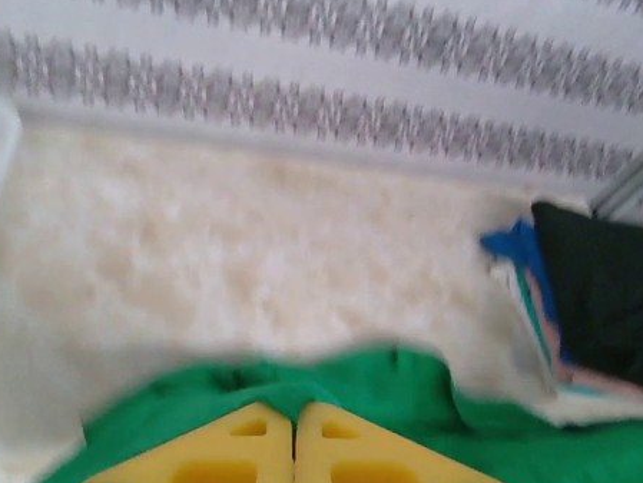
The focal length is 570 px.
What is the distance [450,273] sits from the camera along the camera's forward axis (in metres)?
0.737

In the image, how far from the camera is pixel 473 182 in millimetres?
886

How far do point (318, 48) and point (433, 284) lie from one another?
12.56 inches

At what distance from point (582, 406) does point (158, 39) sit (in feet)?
2.097

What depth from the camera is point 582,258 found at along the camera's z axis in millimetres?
685

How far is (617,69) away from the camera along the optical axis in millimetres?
772

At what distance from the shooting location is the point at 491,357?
67.2 centimetres

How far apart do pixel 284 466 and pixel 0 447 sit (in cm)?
45.1

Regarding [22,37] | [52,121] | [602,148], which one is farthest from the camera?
[602,148]

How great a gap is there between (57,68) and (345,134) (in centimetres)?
36.6

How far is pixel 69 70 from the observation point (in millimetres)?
607

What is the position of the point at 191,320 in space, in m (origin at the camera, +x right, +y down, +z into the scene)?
(-0.130, 0.078, 0.556)

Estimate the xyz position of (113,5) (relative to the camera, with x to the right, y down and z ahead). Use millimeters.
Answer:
(-214, -244, 561)

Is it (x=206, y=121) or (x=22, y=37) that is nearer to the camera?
(x=22, y=37)

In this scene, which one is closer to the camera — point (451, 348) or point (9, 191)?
point (9, 191)

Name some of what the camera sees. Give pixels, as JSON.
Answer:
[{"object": "green t-shirt", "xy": [616, 479]}]

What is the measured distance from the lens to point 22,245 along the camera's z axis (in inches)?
21.13

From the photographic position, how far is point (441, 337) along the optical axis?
663mm
